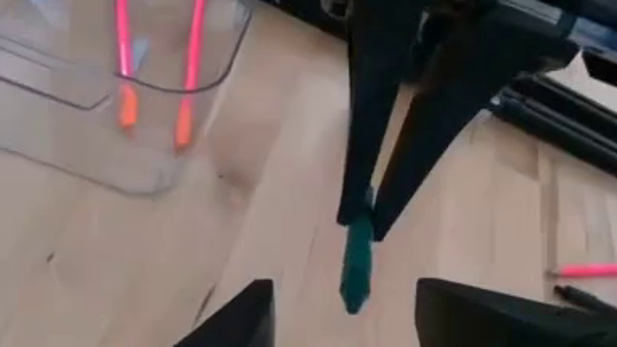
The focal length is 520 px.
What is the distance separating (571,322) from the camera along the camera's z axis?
0.069 meters

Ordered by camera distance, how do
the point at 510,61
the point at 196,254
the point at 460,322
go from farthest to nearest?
the point at 196,254
the point at 510,61
the point at 460,322

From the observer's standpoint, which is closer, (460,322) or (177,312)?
(460,322)

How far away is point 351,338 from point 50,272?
18.0 centimetres

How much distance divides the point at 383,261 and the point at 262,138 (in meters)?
0.125

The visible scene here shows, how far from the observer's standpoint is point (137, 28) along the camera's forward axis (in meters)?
0.412

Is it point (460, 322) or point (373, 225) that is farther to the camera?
point (373, 225)

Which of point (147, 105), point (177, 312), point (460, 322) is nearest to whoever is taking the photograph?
point (460, 322)

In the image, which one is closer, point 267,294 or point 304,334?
point 267,294

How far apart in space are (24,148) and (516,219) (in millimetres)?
372

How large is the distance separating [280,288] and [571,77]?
17.75 inches

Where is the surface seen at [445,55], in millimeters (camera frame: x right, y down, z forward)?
(43, -37, 168)

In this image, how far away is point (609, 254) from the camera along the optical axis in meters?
0.458

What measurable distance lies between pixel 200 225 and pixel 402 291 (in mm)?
145

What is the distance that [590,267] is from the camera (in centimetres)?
43.5

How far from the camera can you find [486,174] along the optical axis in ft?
1.510

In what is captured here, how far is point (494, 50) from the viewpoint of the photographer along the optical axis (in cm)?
15.1

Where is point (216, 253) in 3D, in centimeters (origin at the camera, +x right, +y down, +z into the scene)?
(-5.8, 5.0, 32.2)

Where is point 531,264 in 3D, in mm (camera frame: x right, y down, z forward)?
(179, 73, 416)

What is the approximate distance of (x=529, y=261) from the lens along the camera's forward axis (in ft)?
1.370

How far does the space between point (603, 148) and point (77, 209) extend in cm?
48.5

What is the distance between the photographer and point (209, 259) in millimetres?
319

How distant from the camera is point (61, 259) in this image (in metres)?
0.287
